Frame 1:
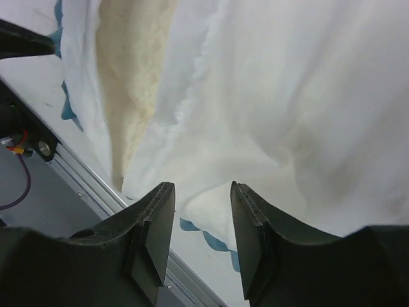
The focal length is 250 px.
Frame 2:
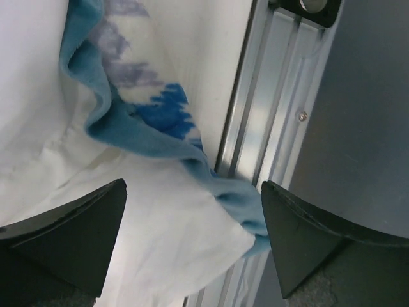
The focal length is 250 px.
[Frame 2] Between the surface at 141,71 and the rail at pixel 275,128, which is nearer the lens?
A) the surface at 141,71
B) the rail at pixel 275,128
A
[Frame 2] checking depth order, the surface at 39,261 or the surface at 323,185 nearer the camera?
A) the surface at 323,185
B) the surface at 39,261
B
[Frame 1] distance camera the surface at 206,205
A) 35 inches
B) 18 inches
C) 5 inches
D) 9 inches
D
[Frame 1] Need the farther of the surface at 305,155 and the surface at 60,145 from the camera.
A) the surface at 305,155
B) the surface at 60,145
B
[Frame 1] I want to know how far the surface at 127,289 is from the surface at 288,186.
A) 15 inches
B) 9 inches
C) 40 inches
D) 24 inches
B
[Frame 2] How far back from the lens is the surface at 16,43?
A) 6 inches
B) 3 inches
A
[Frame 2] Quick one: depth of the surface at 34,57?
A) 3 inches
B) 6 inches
B
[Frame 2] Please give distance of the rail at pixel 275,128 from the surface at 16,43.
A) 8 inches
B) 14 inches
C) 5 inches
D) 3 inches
A
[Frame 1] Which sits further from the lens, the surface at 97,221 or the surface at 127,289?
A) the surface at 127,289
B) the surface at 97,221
B
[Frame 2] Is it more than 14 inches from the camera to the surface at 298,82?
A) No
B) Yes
A
